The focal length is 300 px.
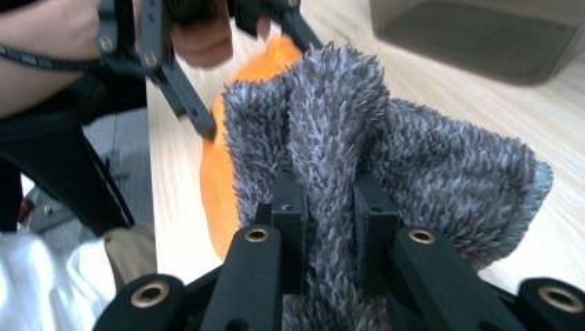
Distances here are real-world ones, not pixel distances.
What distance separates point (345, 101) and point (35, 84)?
13.51 inches

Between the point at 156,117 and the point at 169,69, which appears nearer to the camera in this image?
the point at 169,69

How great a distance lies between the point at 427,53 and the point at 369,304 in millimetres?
314

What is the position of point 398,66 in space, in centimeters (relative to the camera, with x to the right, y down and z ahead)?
(11.5, -10.7, 32.4)

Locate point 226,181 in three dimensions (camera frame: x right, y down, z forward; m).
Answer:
(-0.027, 0.007, 0.124)

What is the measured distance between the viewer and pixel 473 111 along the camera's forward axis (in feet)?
0.854

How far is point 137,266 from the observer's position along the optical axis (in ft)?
1.049

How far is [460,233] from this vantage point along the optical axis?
0.286ft

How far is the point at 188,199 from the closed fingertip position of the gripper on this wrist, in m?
0.178

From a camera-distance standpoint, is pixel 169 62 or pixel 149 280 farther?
pixel 169 62

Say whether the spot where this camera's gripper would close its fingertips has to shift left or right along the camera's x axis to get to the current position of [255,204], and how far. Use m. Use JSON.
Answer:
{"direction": "left", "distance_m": 0.020}

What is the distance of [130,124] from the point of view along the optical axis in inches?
60.79

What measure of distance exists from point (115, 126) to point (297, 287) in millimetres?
1774

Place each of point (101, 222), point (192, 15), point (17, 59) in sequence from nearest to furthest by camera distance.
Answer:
point (192, 15) < point (17, 59) < point (101, 222)

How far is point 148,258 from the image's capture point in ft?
1.077

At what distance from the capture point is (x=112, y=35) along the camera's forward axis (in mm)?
153

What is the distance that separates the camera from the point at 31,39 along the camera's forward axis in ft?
0.825

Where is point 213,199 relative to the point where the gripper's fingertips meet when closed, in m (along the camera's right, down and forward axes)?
(-0.043, 0.008, 0.019)

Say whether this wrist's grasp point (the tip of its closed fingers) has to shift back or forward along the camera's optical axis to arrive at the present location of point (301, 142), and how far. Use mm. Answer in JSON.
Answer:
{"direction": "back", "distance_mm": 30}

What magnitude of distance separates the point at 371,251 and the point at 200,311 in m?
0.042

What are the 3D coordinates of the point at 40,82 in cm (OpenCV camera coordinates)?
(-24.4, -8.1, 28.9)

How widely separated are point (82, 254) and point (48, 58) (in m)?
0.205

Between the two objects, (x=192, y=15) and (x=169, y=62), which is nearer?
(x=169, y=62)

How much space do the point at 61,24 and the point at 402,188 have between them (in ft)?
0.991

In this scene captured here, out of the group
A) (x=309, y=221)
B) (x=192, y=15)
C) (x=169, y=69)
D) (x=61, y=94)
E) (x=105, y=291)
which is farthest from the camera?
(x=61, y=94)

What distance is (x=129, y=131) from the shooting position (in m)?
1.511

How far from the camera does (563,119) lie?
236 mm
